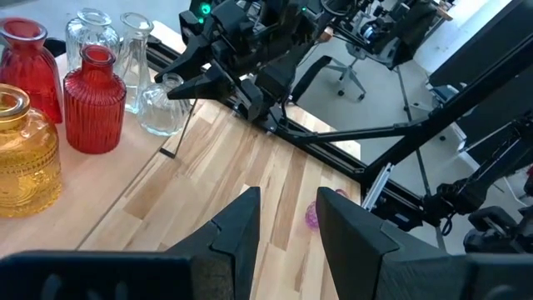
To center the red vase at (95,87) on the tool axis, the gripper moves 19 centimeters left and 2 centimeters up.
The left/right gap between the gripper fingers and the small vase at (163,112) measures 16 centimeters left.
To be level with the small vase at (163,112), the gripper must still advance 28 centimeters.
The approach depth from the fingertips to the red vase at (95,87) is about 19 centimeters.
